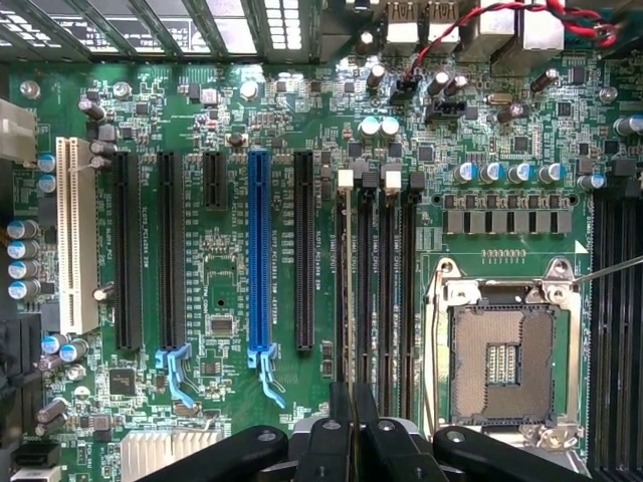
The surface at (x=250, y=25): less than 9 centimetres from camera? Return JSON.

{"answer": false}

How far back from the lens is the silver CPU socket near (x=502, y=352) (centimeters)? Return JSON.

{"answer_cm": 19.1}

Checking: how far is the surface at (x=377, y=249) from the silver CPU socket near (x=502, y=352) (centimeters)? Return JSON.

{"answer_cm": 8.0}

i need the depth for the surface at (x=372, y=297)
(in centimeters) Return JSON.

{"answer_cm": 18.9}

